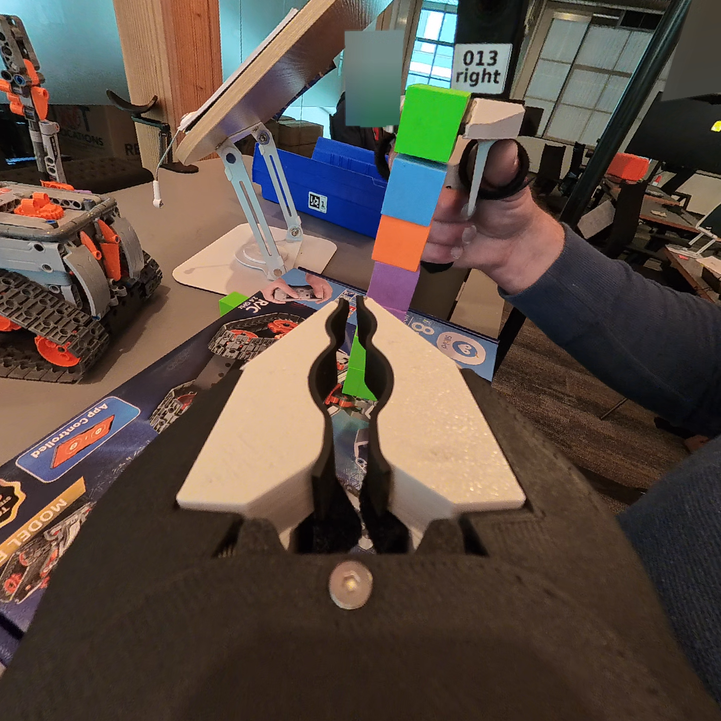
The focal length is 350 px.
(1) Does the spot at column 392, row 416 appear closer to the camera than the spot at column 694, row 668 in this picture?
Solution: yes
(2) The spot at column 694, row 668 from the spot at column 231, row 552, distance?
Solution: Close to 23.4 centimeters.
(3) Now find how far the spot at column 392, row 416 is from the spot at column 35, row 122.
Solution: Close to 37.9 centimeters.
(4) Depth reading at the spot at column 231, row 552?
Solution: I'd estimate 6.0 centimeters.
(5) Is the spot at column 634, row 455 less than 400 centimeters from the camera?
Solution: yes
